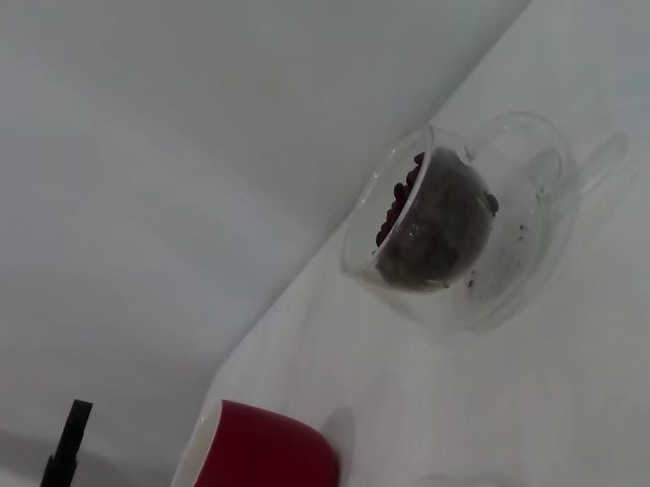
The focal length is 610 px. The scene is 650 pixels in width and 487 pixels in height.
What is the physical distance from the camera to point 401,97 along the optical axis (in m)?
0.573

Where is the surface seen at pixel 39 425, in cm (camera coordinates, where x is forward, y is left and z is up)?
(124.4, 58.6, -36.2)

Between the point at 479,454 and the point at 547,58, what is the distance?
0.830 ft

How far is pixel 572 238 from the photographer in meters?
0.269

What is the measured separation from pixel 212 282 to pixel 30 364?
0.461 metres

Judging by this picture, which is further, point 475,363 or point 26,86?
point 26,86

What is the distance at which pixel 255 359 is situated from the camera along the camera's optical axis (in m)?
0.754

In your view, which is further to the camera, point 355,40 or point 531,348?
point 355,40

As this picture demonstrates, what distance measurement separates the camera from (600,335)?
0.225 metres

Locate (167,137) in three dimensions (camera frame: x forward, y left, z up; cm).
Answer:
(65.8, 17.5, 11.5)

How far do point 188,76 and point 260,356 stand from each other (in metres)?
0.330

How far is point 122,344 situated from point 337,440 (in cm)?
66.3

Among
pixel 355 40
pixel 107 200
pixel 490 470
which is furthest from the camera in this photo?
pixel 107 200

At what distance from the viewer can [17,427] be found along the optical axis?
1265 millimetres

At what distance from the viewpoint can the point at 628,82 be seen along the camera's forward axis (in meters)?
0.289

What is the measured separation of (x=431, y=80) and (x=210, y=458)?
378mm

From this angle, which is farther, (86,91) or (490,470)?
(86,91)

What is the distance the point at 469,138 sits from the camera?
1.454ft

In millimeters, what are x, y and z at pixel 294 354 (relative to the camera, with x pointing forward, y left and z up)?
(600, 37, -107)

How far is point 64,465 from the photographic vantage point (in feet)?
1.905

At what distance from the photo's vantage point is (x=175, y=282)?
0.837 m

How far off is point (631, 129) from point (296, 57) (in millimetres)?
357

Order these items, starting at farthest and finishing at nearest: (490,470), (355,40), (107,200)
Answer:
(107,200) → (355,40) → (490,470)
